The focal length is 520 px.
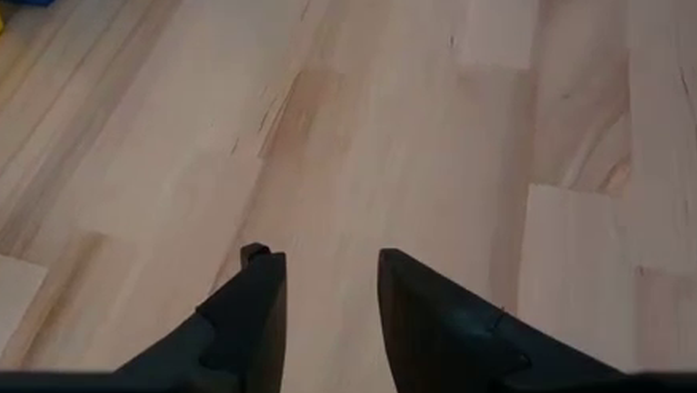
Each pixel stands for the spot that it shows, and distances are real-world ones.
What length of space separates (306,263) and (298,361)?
4.9cm

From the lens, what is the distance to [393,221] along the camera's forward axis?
0.271 m

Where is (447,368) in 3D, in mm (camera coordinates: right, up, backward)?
(14, -24, -75)

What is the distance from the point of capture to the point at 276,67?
1.098 feet

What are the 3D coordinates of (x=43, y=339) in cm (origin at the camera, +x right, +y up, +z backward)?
(-15.3, -7.2, -24.4)

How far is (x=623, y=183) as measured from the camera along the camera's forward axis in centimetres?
27.7

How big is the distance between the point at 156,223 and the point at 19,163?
112 millimetres

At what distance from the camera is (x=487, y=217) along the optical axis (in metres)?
0.270

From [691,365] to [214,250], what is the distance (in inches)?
8.65

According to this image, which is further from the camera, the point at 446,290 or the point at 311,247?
the point at 311,247

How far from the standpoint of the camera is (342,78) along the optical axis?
0.326 m

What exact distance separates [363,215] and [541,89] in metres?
0.132

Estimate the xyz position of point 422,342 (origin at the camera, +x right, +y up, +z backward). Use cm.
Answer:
(1.1, -2.3, -8.4)

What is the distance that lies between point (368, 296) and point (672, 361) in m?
0.129

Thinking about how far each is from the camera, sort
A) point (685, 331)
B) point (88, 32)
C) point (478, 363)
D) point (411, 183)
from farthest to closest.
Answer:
1. point (88, 32)
2. point (411, 183)
3. point (685, 331)
4. point (478, 363)

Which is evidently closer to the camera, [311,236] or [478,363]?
[478,363]

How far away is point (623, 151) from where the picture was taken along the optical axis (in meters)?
0.286

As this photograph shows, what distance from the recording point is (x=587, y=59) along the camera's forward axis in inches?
12.69

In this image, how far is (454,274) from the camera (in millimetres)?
255

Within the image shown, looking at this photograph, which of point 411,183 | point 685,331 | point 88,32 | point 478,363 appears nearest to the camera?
point 478,363

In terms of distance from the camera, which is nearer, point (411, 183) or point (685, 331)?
point (685, 331)

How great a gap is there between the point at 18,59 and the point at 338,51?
0.239 metres

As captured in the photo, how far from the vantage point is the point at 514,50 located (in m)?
0.330
